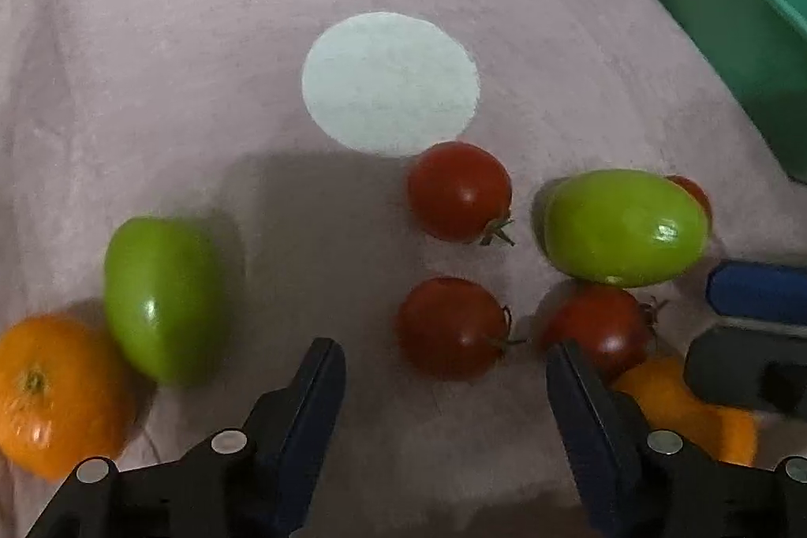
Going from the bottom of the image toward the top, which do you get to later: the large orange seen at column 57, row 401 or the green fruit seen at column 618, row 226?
the green fruit
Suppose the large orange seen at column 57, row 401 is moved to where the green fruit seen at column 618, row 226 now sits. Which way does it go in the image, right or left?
right
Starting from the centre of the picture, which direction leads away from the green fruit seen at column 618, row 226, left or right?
left
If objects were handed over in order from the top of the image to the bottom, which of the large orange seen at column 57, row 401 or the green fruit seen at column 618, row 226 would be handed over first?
the green fruit
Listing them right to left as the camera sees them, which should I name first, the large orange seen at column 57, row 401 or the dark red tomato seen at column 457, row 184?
the dark red tomato
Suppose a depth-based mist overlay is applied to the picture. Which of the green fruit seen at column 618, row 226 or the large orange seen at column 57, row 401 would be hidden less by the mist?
the large orange
